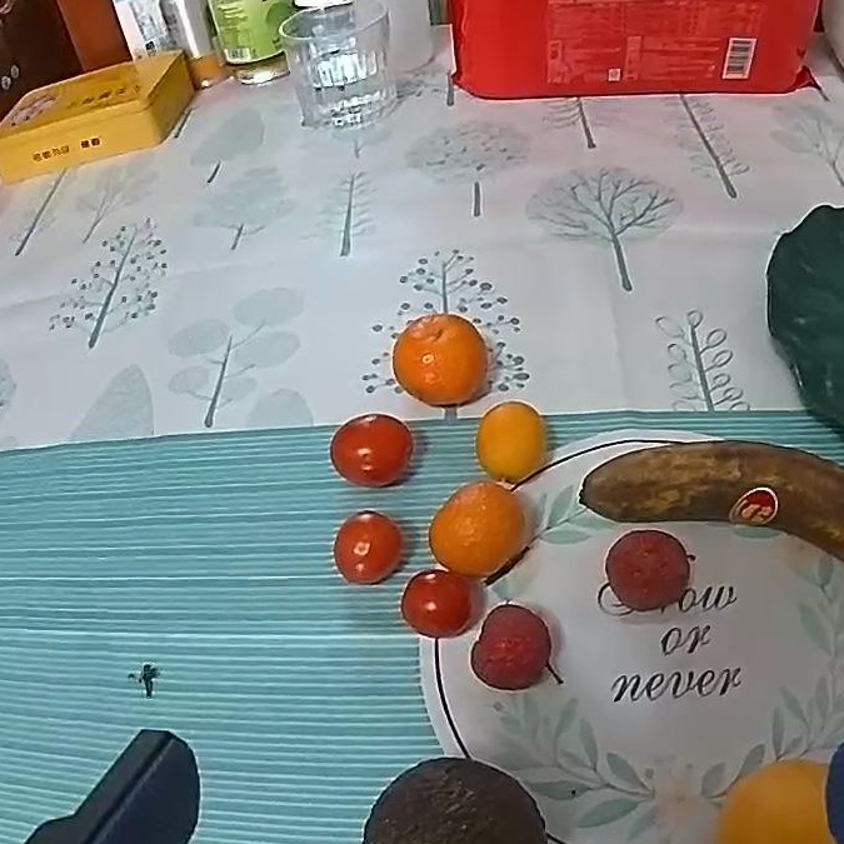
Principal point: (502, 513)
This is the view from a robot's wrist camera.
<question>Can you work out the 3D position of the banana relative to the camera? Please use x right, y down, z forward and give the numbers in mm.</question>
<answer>[123, -13, 307]</answer>
